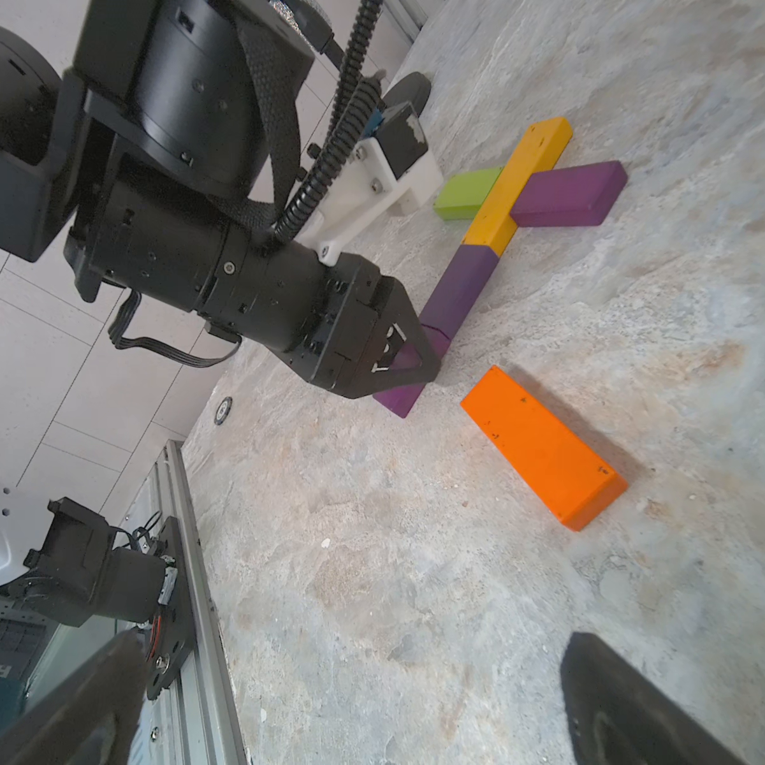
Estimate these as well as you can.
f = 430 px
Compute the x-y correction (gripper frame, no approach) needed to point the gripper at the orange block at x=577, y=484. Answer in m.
Right 0.09 metres, down 0.02 metres
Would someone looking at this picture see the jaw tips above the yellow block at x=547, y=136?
No
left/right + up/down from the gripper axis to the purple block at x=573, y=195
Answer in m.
Right 0.13 metres, up 0.08 metres
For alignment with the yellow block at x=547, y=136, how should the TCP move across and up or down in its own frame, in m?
Right 0.13 metres, up 0.11 metres
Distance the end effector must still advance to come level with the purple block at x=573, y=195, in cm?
21 centimetres
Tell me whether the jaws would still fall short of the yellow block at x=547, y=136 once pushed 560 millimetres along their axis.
No
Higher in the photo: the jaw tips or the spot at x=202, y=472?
The spot at x=202, y=472
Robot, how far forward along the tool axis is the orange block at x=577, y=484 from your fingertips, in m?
0.09 metres
